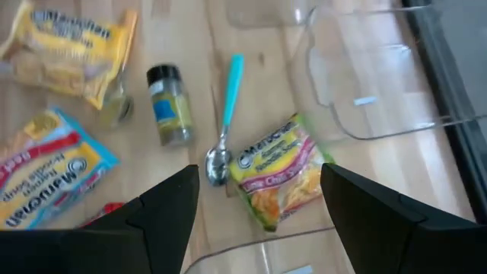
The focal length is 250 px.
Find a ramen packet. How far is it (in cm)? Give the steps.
Pixel: (278, 175)
Edge pixels: (244, 202), (317, 145)
Size in pixels = sqrt((317 - 244)^2 + (202 - 145)^2) = 93 px
Real size ≈ 12.0 cm
Distance = focal length * real size / size in pixels = 250 * 12.0 / 93 = 32.3 cm
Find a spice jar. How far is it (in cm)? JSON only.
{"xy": [168, 103], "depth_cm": 30.4}
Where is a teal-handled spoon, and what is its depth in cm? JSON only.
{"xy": [227, 114], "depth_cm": 34.5}
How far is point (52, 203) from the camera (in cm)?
27.3
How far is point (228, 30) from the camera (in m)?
0.39
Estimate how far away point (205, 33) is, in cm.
38.3
